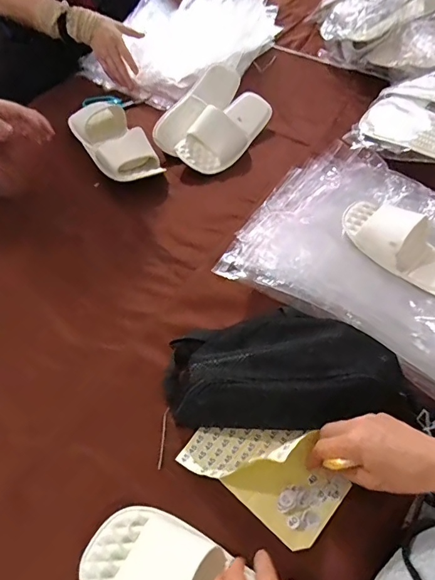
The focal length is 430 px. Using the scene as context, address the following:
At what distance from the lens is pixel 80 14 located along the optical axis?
90.2 cm

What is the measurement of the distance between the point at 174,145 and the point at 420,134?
1.483ft

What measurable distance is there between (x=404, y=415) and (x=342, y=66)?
837 millimetres

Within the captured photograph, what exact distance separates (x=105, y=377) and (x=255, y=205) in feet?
1.276

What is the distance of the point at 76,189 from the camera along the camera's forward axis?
771mm

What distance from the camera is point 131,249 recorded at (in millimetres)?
705

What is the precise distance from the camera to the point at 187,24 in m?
1.060

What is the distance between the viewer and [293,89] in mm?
957

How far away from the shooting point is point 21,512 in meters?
0.488

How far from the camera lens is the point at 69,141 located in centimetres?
84.2

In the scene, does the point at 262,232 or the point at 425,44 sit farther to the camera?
the point at 425,44

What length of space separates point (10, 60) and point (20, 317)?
834mm

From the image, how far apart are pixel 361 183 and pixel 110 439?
0.569 meters

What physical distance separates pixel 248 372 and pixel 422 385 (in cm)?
22.3

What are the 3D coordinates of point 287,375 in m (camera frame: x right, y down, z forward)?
(0.084, 0.103, 0.513)

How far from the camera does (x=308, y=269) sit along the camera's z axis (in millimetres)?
604

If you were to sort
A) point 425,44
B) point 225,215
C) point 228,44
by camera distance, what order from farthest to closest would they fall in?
point 228,44 → point 425,44 → point 225,215

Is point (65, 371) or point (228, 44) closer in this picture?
point (65, 371)

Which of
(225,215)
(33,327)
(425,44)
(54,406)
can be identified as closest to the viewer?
(54,406)

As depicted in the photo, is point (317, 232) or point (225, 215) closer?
point (317, 232)

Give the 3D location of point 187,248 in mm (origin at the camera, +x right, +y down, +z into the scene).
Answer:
(-49, -68, 698)

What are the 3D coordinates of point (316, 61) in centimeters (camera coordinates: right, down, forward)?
(23.8, -55.0, 102.4)

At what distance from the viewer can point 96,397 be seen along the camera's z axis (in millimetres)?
560
